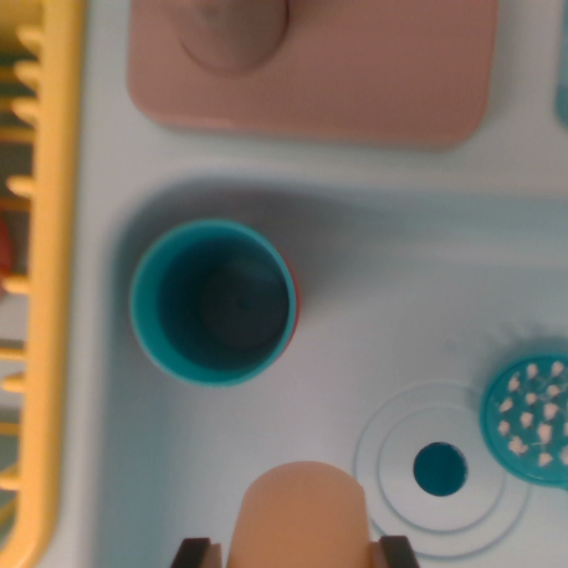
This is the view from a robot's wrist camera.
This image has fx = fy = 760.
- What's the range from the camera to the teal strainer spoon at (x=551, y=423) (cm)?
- 23.6 cm.
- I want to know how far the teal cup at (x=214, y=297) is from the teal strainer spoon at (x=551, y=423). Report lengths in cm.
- 11.2 cm.
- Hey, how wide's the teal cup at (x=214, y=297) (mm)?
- 42 mm.
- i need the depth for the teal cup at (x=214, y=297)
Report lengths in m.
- 0.244 m.
